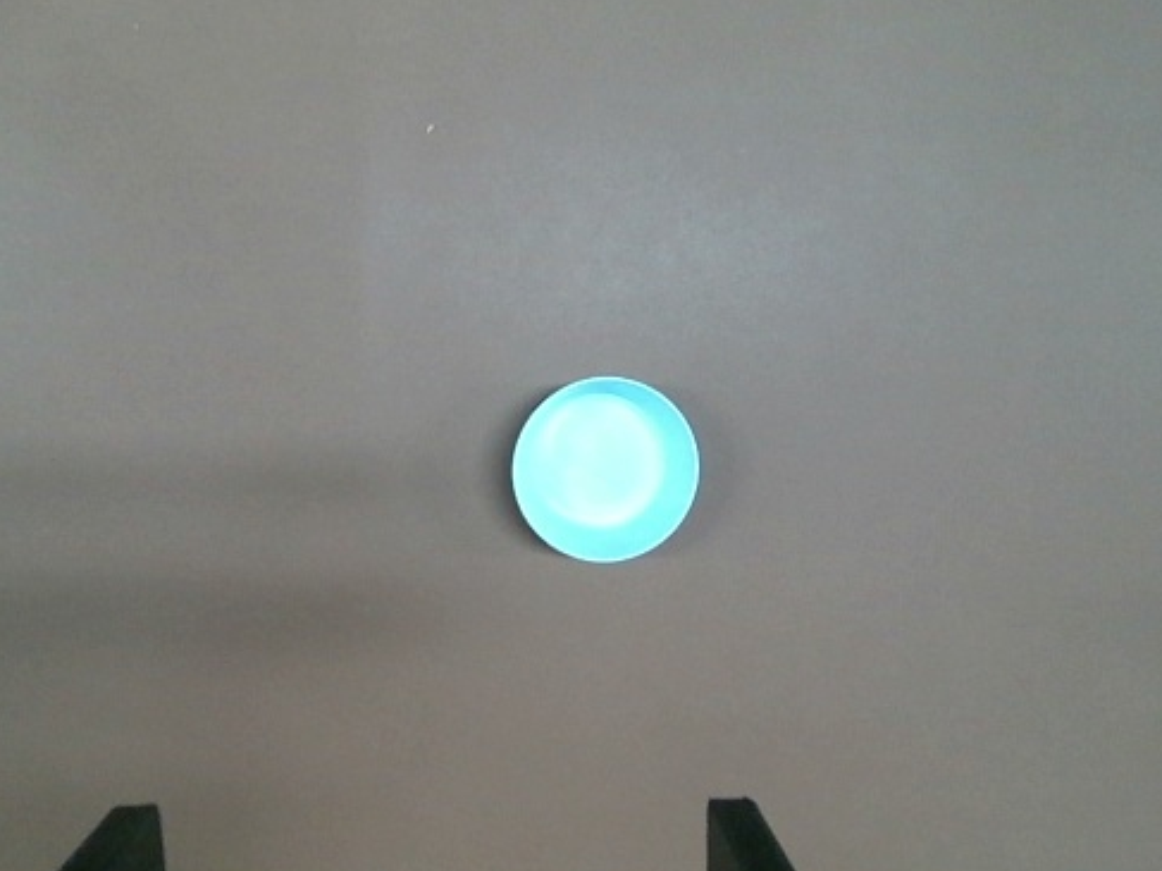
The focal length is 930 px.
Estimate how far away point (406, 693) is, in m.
0.660
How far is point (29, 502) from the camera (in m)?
0.634
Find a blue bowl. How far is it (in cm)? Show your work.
Position in the image: (604, 454)
Opposite edges: (514, 470), (697, 470)
Size in pixels = 697 - 514 = 183 px
Physical size: about 12.1 cm
Distance = focal length * physical size / size in pixels = 930 * 12.1 / 183 = 61.5 cm
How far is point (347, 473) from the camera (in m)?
0.637
